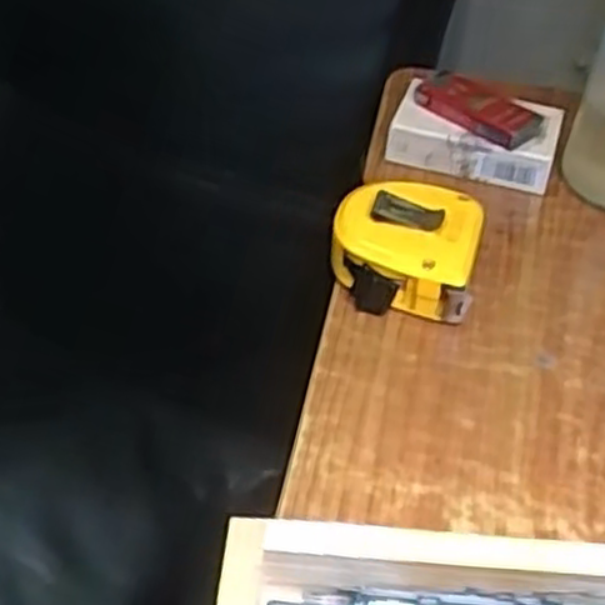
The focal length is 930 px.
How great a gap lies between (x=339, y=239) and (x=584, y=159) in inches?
6.65

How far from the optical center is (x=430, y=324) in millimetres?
420

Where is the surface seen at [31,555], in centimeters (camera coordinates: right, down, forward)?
(-21.2, 19.9, 73.1)

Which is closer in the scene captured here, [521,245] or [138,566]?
[521,245]

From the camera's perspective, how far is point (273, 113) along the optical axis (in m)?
0.762

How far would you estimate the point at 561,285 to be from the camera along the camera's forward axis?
446 mm

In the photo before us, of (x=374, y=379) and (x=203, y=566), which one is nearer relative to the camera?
(x=374, y=379)

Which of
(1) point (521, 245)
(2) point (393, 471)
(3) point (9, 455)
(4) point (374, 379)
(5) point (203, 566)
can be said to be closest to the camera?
(2) point (393, 471)

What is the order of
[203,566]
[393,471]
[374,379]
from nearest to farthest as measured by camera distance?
[393,471] → [374,379] → [203,566]

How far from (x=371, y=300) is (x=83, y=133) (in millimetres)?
573

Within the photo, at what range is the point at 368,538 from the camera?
294mm

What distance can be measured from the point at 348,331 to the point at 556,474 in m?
0.112

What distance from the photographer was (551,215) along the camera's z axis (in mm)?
490

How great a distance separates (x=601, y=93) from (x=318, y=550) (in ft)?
1.006

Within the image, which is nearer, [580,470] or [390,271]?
[580,470]

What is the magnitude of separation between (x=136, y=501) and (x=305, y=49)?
1.283 ft

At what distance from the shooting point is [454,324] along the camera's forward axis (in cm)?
41.7

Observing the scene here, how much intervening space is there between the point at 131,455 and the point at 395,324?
0.459 metres

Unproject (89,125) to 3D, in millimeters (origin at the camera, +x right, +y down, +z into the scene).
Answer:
(-202, -167, 904)

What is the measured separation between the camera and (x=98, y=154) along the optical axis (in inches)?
35.92

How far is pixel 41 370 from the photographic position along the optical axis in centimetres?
89.8

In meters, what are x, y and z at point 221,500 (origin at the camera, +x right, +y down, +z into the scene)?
(-0.069, 0.170, 0.792)

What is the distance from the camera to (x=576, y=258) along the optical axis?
18.25 inches
